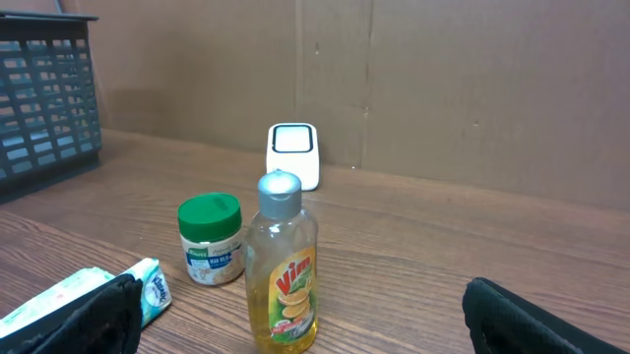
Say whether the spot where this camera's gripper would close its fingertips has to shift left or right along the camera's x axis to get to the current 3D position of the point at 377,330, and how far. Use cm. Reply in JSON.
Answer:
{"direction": "right", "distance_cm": 6.2}

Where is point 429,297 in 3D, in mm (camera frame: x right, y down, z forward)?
(125, 131, 338)

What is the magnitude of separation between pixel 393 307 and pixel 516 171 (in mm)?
368

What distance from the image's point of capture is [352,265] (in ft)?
1.264

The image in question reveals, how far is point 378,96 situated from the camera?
0.588m

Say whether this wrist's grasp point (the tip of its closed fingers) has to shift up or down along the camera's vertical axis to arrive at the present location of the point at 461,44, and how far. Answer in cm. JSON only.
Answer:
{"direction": "up", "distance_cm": 24.2}

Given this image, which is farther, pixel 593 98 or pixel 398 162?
pixel 398 162

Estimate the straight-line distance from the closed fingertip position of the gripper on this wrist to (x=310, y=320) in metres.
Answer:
0.199

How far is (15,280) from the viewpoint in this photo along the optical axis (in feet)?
1.176

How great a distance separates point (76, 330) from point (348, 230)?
0.401 meters

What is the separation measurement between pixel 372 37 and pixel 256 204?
34.9 centimetres

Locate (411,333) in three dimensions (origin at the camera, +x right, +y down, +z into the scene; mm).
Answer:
(94, 149, 297)

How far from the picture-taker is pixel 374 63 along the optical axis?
569mm

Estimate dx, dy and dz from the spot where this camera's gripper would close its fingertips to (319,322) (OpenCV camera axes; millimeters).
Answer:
(7, 109, 215)

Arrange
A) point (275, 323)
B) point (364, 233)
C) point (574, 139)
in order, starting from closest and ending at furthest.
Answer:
point (275, 323) < point (364, 233) < point (574, 139)

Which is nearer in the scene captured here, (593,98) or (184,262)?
(184,262)

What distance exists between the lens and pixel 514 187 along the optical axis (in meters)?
0.550

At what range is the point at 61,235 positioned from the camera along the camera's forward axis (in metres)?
0.437

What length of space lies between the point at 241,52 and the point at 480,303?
26.90 inches

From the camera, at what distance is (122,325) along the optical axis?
3.36 inches

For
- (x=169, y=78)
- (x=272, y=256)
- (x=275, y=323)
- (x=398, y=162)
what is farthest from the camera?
(x=169, y=78)

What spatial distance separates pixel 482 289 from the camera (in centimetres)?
8.4

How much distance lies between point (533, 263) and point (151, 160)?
70.8 centimetres

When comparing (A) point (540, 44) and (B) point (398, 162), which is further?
(B) point (398, 162)

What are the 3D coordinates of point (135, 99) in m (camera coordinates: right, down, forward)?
(-0.478, -0.204, 0.856)

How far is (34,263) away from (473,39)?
68.0cm

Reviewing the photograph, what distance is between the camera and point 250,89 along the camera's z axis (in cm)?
69.6
